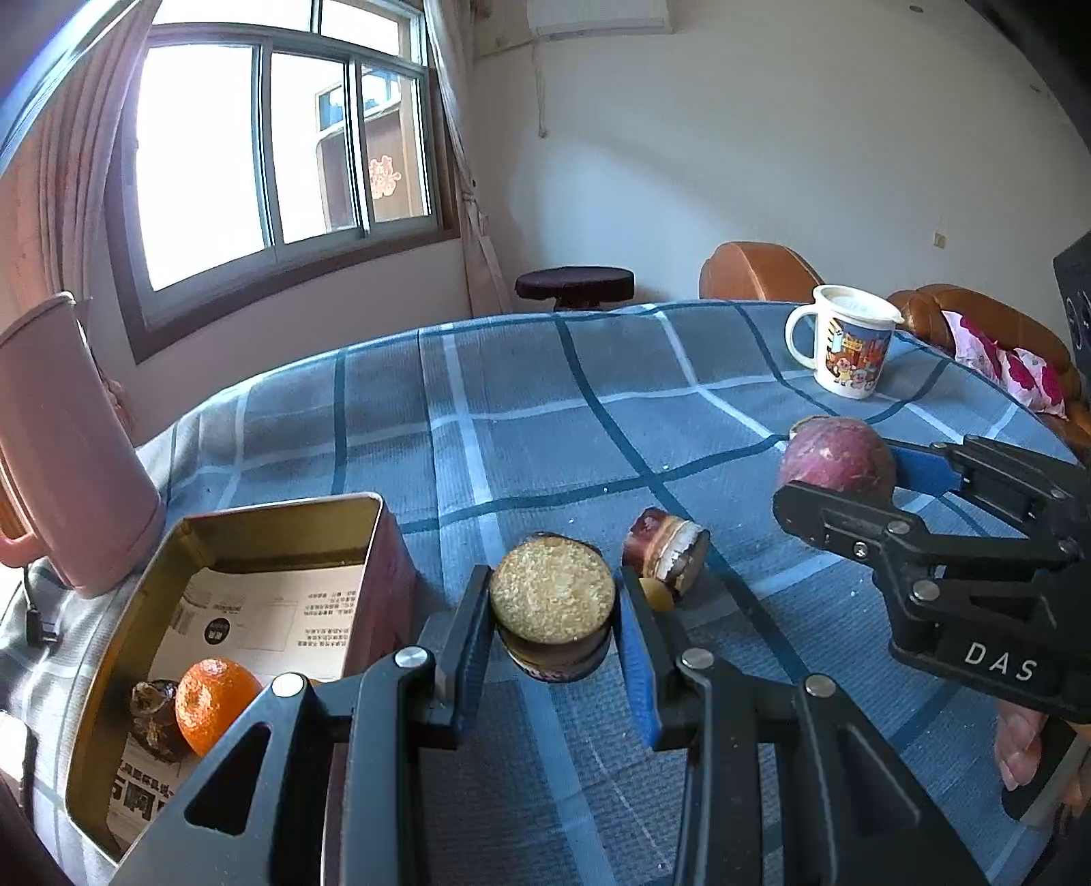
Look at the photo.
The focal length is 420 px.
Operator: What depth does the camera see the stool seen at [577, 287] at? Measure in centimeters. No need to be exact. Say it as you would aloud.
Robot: One hundred ninety-one centimetres.
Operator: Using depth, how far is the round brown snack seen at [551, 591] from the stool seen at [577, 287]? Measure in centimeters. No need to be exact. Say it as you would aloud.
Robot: Two hundred three centimetres.
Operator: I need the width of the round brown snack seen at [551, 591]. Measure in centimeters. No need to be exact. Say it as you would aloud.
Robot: Three centimetres.
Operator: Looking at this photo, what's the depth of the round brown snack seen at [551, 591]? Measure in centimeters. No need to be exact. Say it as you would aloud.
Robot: Eleven centimetres.
